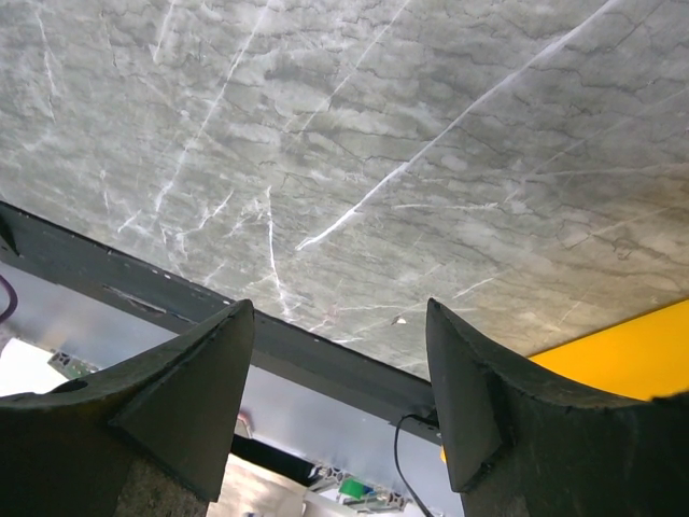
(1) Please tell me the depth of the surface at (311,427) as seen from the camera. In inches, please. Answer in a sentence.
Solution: The surface at (311,427) lies at roughly 22.5 in from the camera.
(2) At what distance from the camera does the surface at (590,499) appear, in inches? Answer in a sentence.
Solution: Seen from the camera, the surface at (590,499) lies at a depth of 2.0 in.
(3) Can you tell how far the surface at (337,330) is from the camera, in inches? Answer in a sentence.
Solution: The estimated depth of the surface at (337,330) from the camera is 12.5 in.
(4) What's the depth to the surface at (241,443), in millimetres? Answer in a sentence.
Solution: Looking through the camera, the surface at (241,443) is about 865 mm away.
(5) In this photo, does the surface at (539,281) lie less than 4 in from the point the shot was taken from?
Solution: No
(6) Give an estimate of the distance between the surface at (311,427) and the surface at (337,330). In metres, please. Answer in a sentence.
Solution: The segment joining the surface at (311,427) and the surface at (337,330) has a length of 0.314 m.
